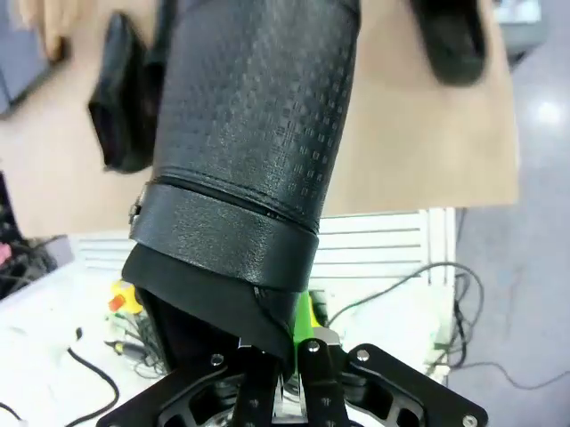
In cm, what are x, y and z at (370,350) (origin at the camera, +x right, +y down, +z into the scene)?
(3.0, 4.6, 10.6)

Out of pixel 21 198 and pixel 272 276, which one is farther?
pixel 21 198

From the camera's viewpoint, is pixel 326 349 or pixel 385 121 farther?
pixel 385 121

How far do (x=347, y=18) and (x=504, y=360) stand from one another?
6.021 feet

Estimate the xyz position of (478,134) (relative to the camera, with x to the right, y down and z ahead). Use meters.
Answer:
(0.228, -0.101, 0.327)

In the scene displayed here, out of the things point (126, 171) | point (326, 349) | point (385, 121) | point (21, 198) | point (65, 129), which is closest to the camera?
point (326, 349)

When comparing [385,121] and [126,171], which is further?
[126,171]

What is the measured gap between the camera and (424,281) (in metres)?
0.544

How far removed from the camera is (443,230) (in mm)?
507

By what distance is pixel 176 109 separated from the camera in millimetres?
96

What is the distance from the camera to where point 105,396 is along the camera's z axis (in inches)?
33.15

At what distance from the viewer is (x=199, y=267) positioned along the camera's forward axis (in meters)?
0.090

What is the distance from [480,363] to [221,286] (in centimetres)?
178.7

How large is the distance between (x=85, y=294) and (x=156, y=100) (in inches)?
27.81

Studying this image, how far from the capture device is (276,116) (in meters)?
0.092

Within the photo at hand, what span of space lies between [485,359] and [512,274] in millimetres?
509

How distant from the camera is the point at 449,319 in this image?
0.537 metres

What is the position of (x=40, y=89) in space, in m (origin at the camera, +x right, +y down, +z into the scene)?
(-0.558, -0.298, 0.538)

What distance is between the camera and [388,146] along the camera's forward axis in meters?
0.371

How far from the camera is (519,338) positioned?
1245mm

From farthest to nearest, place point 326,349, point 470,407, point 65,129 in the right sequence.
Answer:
point 65,129 → point 326,349 → point 470,407

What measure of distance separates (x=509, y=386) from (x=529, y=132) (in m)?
1.365

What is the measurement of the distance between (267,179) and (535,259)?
1.528m
